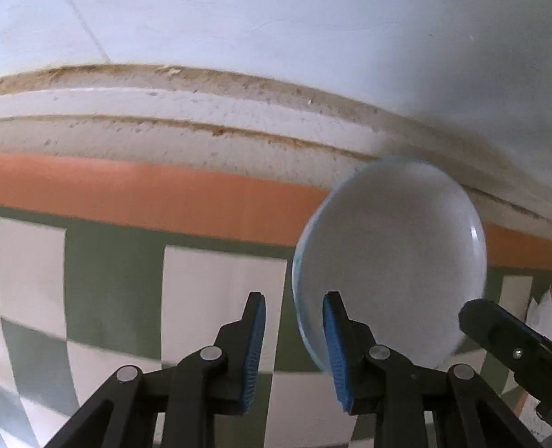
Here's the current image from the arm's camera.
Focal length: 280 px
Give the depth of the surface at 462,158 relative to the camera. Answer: 166 millimeters
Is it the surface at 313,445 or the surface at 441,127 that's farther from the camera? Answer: the surface at 313,445
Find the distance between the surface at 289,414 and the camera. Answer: 172 millimeters
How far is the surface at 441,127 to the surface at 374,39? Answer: 90 millimeters
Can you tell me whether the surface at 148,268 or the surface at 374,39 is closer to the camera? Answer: the surface at 374,39
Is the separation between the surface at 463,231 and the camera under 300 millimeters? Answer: yes
